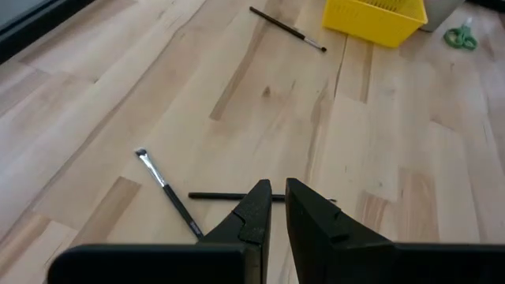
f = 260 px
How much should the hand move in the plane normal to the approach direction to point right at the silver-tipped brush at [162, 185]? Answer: It's 0.093m to the left and 0.057m down.
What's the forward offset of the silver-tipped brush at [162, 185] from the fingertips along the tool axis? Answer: Close to 0.104m.
